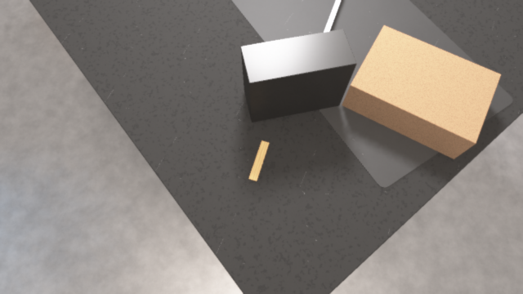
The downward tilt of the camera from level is 67°.
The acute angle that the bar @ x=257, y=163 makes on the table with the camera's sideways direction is 73°.
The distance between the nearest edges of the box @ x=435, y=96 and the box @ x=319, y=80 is 5 mm.
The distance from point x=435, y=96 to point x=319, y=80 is 238 mm.
